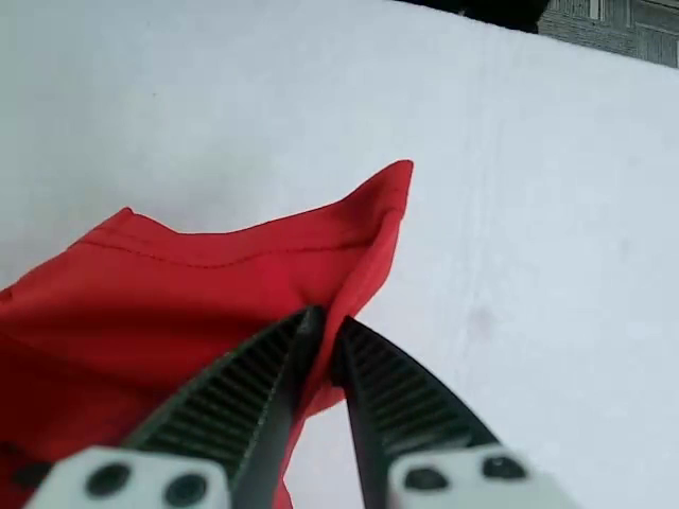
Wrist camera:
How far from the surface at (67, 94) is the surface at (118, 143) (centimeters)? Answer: 3.4 cm
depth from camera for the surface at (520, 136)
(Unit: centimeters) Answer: 25.2 cm
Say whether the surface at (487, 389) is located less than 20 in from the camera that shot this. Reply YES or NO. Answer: YES
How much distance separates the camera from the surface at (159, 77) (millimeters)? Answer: 234 mm
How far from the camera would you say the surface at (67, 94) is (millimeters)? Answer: 227 mm
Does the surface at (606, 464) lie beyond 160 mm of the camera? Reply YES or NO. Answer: YES
